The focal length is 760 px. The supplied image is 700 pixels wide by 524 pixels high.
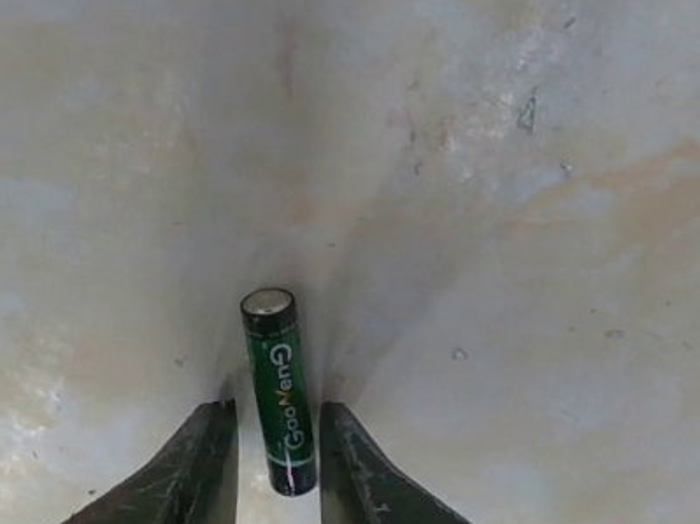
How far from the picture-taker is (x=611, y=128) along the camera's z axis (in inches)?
4.94

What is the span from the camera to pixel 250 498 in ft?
0.525

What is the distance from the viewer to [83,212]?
0.417 feet

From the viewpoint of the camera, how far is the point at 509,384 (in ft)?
0.488

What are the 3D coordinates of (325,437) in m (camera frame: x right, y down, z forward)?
(-0.005, 0.033, 0.142)

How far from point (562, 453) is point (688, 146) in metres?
0.066

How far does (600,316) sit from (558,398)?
0.020m

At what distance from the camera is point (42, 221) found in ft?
0.418

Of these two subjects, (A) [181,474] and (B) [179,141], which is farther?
(B) [179,141]

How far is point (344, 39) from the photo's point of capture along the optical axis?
117 mm

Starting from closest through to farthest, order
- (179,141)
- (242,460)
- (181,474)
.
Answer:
(181,474)
(179,141)
(242,460)

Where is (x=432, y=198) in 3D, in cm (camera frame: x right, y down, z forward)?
(1.3, -1.0, 13.0)

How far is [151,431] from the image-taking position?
150mm

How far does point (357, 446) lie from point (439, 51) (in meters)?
0.061

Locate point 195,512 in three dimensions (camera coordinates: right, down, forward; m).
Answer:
(-0.020, 0.033, 0.097)

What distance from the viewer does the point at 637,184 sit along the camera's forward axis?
13.0 cm

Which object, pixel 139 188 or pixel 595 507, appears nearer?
pixel 139 188

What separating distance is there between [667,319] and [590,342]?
0.56 inches

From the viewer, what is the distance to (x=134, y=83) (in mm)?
117

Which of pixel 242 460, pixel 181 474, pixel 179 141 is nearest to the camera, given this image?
pixel 181 474

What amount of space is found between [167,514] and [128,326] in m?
0.058

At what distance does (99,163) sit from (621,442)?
0.378 feet
